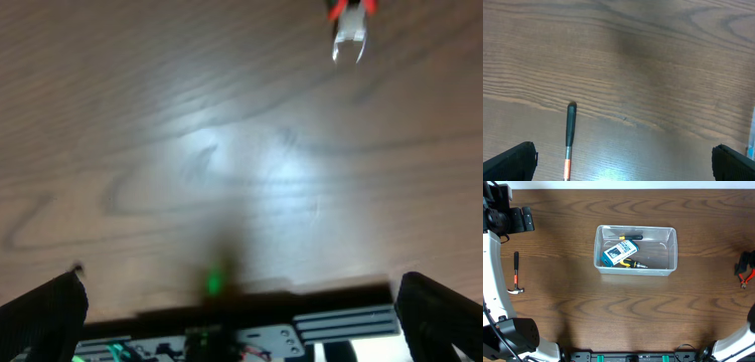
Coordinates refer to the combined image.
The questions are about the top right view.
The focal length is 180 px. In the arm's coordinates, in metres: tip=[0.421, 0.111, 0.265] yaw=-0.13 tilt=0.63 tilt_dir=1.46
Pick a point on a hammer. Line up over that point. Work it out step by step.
Hammer: pixel (570, 128)
Going straight down, the gripper lands at: (625, 128)
Error right in the image ≈ -0.109 m
Error up in the image ≈ -0.001 m
Image right, in the arm's axes = (cos(yaw), sin(yaw)) = (cos(-0.13), sin(-0.13)) = (0.992, -0.130)
Image up, in the arm's axes = (-sin(yaw), cos(yaw)) = (0.130, 0.992)
Move = error right × image right + error up × image up = -0.109 × (0.992, -0.130) + (-0.001) × (0.130, 0.992) = (-0.108, 0.013) m
Target = tip + move = (0.421, 0.111) + (-0.108, 0.013) = (0.313, 0.124) m
Length of the move = √((-0.108)² + 0.013²) = 0.109 m
Lined up to begin with (within 0.02 m)? 0.109 ≥ 0.02, so no
